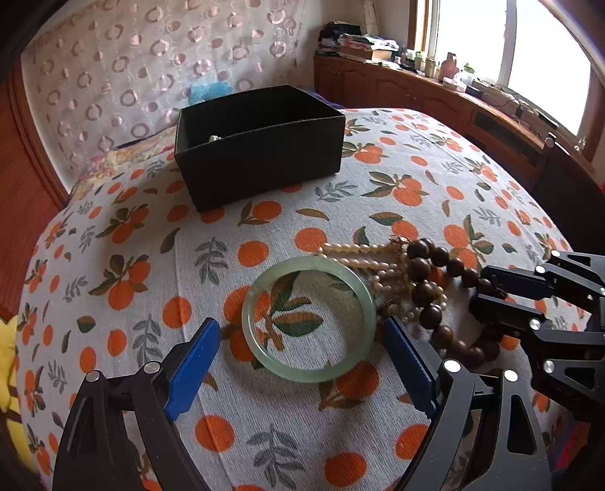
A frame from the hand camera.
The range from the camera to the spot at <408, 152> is 23.0 cm.
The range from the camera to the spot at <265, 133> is 13.9 cm.
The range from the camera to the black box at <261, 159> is 15.4 cm.
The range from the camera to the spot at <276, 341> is 11.5 cm.
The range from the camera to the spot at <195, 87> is 133.8 cm.
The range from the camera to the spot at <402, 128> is 27.1 cm.
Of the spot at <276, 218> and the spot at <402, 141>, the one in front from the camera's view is the spot at <276, 218>.
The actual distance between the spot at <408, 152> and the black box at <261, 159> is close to 17.7 cm.
